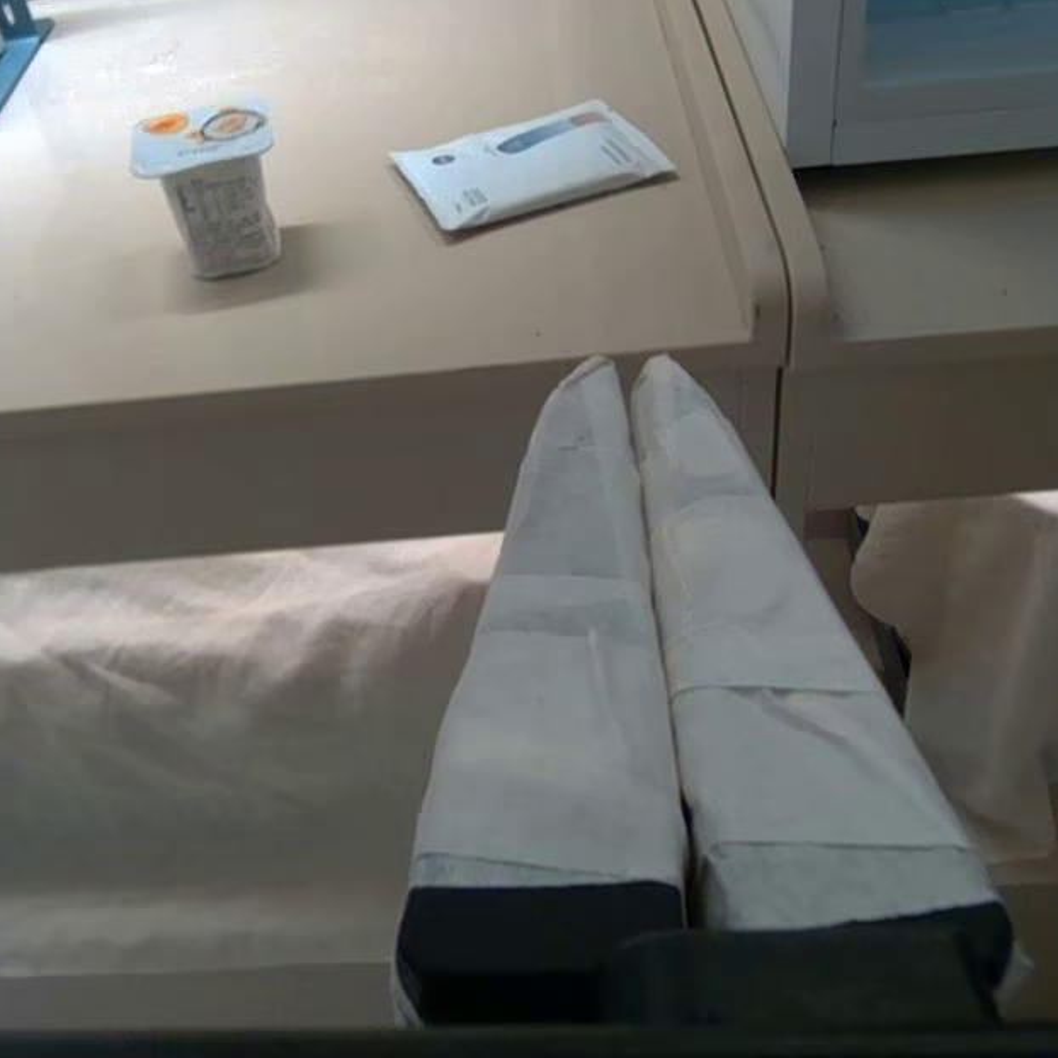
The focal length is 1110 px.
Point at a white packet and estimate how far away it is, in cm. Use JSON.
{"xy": [526, 167], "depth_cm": 56.7}
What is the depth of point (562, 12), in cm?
74.0
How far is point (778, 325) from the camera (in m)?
0.44
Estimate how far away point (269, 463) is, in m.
0.48
